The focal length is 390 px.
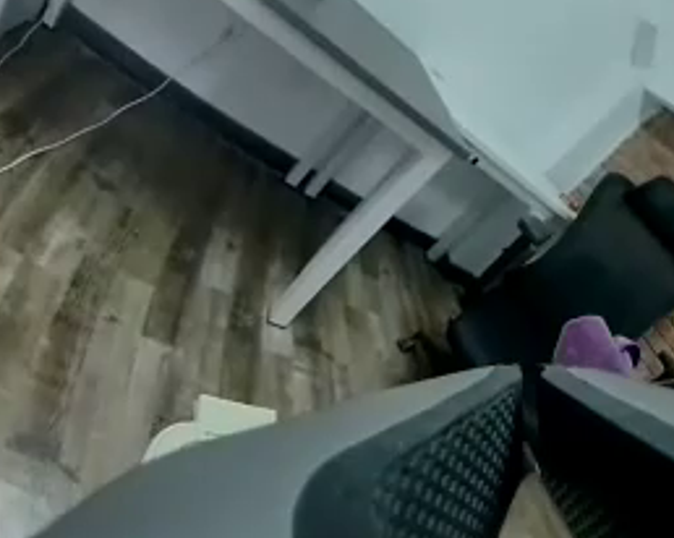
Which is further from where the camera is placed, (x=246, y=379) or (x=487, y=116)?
(x=487, y=116)

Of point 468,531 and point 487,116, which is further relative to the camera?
point 487,116

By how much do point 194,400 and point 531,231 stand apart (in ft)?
2.763

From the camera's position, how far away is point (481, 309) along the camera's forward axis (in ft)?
3.348

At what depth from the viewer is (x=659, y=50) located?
116.9cm

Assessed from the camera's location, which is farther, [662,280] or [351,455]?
[662,280]

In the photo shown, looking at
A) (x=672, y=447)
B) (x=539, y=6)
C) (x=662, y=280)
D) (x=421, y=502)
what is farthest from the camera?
(x=539, y=6)

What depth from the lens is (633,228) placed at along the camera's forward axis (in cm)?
100.3

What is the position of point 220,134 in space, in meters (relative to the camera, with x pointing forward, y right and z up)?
(1.608, -0.477, 0.499)

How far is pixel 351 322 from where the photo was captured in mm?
1425

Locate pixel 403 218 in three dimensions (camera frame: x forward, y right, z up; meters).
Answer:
(1.924, 0.308, 0.240)

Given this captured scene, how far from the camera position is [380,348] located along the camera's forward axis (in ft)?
4.651

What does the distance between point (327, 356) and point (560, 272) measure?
2.488ft

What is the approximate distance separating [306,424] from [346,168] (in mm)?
1693

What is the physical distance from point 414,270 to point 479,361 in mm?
1014

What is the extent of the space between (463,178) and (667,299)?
1.060m

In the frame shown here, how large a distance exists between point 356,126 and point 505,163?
0.691 meters

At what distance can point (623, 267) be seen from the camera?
102.4 centimetres

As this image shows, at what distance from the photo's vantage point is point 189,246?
1.221 meters

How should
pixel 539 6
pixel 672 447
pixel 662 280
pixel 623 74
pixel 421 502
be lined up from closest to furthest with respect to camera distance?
1. pixel 672 447
2. pixel 421 502
3. pixel 662 280
4. pixel 539 6
5. pixel 623 74

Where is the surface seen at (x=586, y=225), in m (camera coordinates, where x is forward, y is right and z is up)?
(1.075, 0.764, 0.112)

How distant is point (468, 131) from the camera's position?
3.293 ft

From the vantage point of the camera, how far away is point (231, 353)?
3.570 feet
